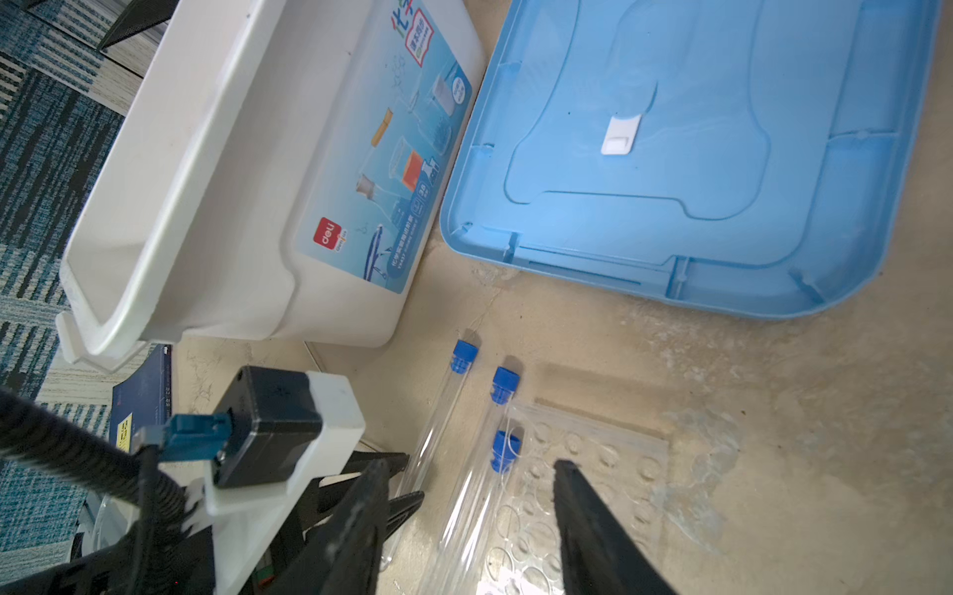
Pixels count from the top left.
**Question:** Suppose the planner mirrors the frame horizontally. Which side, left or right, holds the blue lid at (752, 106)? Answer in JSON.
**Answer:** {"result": "left"}

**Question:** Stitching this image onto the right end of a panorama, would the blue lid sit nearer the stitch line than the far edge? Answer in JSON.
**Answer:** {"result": "no"}

